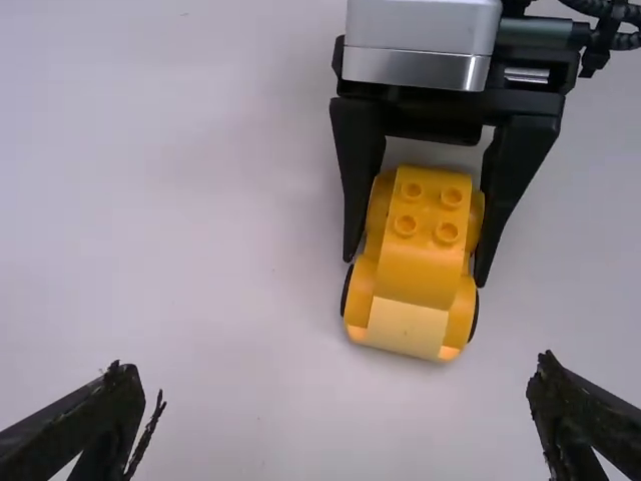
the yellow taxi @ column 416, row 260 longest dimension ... 85 mm.
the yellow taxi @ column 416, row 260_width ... 50 mm.
